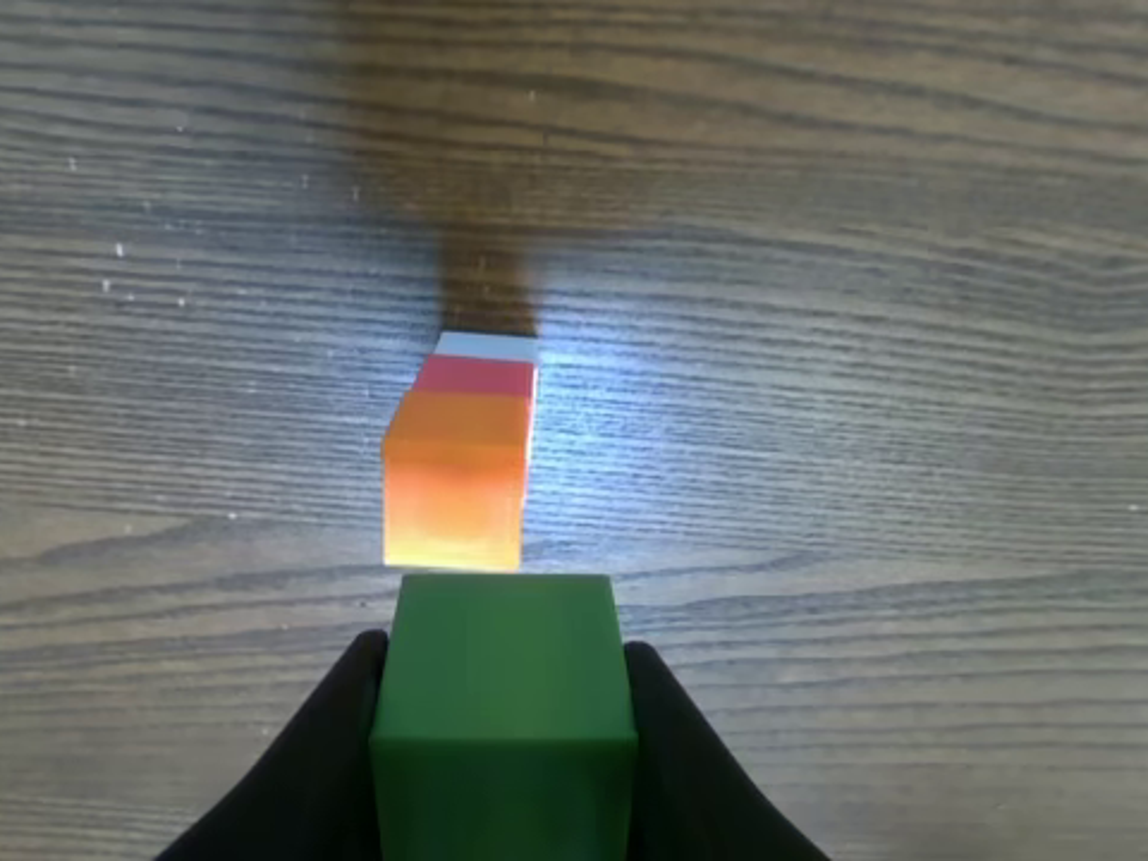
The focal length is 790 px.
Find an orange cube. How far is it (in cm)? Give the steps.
Position in the image: (460, 489)
Endpoints: (386, 475), (524, 484)
Size in pixels = sqrt((524 - 386)^2 + (484 - 475)^2) = 138 px
Actual size ≈ 2.5 cm
Depth = focal length * actual size / size in pixels = 790 * 2.5 / 138 = 14.3 cm
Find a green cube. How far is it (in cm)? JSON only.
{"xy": [505, 697], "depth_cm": 8.0}
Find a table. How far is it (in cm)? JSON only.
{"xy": [984, 288], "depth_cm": 19.9}
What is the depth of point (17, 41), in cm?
18.5
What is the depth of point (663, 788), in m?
0.066
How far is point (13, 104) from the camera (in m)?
0.191
